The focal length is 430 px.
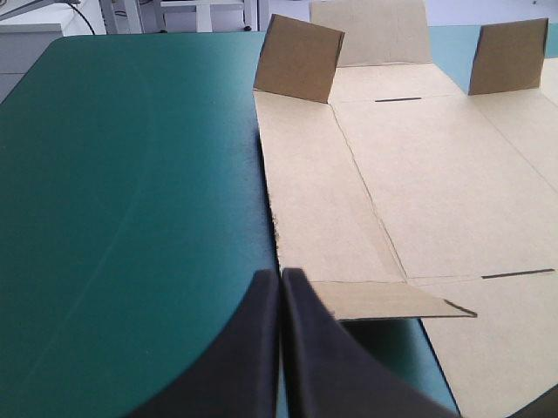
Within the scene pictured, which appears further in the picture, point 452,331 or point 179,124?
point 179,124

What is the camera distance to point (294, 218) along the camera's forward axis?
1.208 feet

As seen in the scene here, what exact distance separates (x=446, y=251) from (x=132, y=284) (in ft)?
0.799

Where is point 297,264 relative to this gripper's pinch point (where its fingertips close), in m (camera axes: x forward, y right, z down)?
(0.209, 0.015, 0.027)

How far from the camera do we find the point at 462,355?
28.0cm

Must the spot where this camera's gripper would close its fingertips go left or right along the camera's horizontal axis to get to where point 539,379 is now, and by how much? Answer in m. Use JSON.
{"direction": "right", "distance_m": 0.161}

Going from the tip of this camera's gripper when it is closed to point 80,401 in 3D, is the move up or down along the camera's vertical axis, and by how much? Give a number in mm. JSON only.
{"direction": "down", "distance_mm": 92}

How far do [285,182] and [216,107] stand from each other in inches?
6.34

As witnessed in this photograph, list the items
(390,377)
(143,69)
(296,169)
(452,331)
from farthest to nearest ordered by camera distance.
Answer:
(143,69) → (296,169) → (452,331) → (390,377)

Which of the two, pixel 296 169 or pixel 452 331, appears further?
pixel 296 169

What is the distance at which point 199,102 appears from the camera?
1.698 ft

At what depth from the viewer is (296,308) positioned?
3.65 inches

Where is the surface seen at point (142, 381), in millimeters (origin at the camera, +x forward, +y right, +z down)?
(261, -80, 117)

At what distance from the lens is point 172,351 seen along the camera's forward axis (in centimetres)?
27.6

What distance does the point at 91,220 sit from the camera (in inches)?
14.23

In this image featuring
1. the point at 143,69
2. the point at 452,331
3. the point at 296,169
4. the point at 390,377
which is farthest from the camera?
the point at 143,69

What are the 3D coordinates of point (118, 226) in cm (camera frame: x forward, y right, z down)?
(35.8, -13.0, 3.2)

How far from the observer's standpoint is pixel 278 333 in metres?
0.100

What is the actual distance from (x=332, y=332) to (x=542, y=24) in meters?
0.559

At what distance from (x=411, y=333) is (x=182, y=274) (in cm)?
16.7

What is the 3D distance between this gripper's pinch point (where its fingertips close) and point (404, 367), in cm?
19.2

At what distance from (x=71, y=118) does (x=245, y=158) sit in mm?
202

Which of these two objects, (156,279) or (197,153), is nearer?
(156,279)

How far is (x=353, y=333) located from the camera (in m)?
0.291

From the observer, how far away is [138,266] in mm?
327

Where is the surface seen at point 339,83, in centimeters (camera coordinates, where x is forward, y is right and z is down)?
(56.1, 8.3, -13.6)

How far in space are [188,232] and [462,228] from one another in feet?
0.755
